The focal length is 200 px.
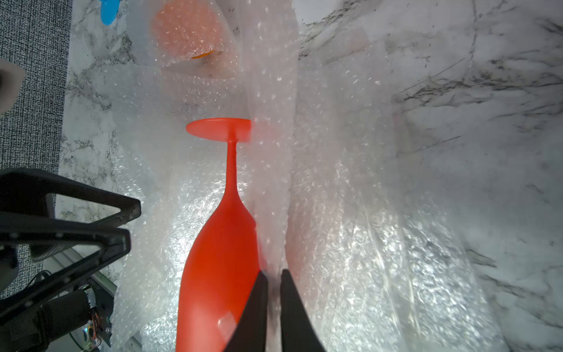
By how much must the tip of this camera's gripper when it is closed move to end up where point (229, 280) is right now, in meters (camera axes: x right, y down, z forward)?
(-0.022, -0.001, 0.001)

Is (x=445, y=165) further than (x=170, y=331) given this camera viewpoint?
No

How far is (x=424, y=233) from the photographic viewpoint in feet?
0.506

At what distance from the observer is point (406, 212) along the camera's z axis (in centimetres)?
16.0

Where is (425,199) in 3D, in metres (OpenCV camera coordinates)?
(0.119, 0.021, 0.155)

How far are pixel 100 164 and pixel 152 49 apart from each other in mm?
331

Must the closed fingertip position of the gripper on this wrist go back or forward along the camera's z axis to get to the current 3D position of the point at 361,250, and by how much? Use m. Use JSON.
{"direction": "forward", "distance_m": 0.078}

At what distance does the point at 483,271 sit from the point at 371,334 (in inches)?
3.76

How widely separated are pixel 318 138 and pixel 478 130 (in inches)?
4.63

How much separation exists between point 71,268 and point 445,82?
0.286m

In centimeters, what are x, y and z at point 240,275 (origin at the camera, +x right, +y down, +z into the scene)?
(-1.7, 4.9, 9.8)

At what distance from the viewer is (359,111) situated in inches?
7.06

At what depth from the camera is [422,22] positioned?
0.525 feet

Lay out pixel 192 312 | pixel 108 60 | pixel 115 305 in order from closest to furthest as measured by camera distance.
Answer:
pixel 192 312, pixel 115 305, pixel 108 60

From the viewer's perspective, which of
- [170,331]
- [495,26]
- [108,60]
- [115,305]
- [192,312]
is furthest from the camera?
[108,60]

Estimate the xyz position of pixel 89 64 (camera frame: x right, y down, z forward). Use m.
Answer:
(-0.430, -0.229, 0.457)

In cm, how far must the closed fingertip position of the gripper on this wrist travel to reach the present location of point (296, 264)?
11.4

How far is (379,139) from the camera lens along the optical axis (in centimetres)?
17.1

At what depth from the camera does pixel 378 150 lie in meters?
0.171

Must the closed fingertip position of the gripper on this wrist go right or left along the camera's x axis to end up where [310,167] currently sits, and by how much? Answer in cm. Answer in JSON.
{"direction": "right", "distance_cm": 3.6}

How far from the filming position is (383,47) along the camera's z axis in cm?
17.2

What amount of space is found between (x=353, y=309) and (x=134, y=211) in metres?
0.218

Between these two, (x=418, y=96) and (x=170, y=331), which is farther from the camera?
(x=170, y=331)

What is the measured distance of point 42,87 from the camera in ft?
1.643

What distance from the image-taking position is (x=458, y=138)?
0.147 m

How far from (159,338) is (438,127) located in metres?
0.432

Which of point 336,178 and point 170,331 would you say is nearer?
point 336,178
